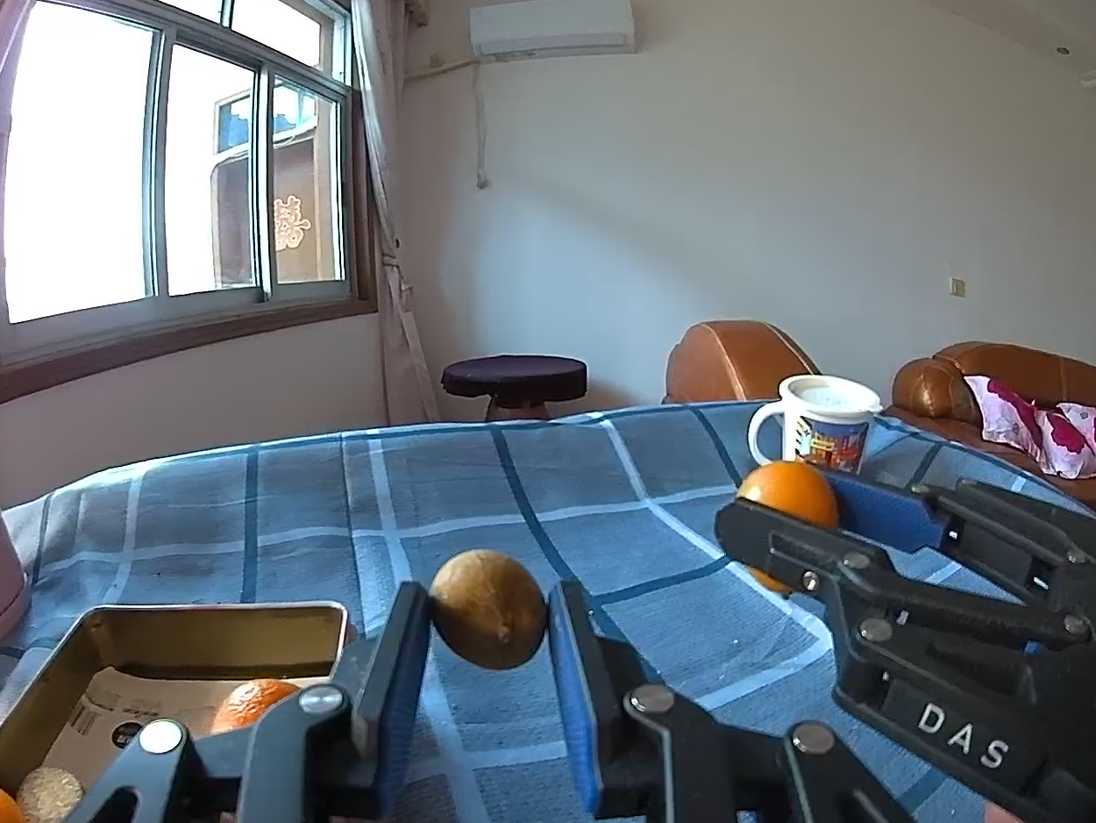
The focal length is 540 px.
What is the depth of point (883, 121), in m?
1.701
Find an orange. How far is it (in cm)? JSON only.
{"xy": [797, 489], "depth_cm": 14.1}
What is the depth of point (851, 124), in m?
1.766
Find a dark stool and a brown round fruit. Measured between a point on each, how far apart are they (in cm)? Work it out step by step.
Dark stool: pixel (519, 386), depth ~ 208.1 cm
Brown round fruit: pixel (490, 611), depth ~ 11.2 cm
Difference in the image plane ~ 35.1 cm
Depth difference = 208.1 - 11.2 = 196.9 cm
Total distance = sqrt(difference in the image plane**2 + depth difference**2) = sqrt(35.1**2 + 196.9**2) = 200.0 cm
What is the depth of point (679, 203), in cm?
215.9
